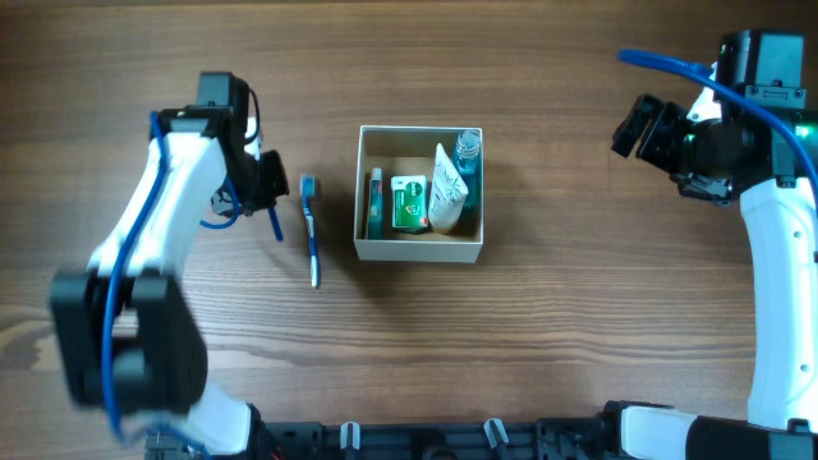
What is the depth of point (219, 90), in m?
0.685
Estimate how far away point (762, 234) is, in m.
0.441
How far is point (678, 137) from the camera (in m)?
0.593
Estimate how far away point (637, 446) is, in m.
0.646
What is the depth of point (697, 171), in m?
0.568
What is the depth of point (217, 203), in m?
0.782
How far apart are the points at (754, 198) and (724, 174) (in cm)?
8.7
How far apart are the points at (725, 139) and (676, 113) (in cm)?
14.8
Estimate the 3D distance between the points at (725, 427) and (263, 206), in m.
0.592
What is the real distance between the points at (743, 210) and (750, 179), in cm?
2.7
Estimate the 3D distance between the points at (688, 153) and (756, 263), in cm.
15.3
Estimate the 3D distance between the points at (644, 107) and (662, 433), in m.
0.337
